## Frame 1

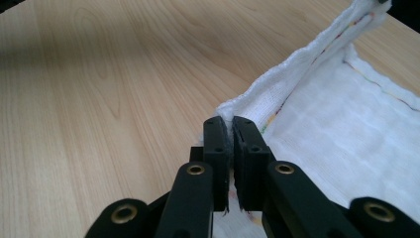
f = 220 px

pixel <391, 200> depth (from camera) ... 17.3 centimeters.
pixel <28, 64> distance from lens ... 19.9 centimeters.
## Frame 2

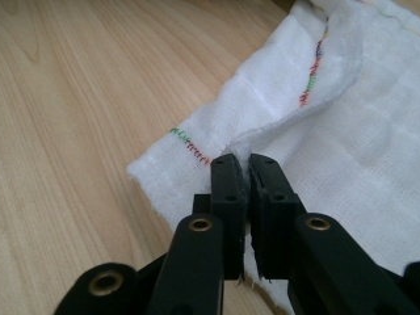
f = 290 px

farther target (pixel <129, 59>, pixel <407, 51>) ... Pixel <407, 51>.
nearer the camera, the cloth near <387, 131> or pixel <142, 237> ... Pixel <142, 237>.
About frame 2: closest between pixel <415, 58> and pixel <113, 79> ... Pixel <113, 79>.
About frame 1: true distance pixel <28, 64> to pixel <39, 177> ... 11.8 centimeters.
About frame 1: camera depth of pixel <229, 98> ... 21.1 centimeters.
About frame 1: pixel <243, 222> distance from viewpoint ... 13.6 centimeters.
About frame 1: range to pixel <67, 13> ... 25.1 centimeters.
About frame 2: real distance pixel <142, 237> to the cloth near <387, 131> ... 16.0 centimeters.
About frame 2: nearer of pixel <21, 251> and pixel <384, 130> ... Pixel <21, 251>.
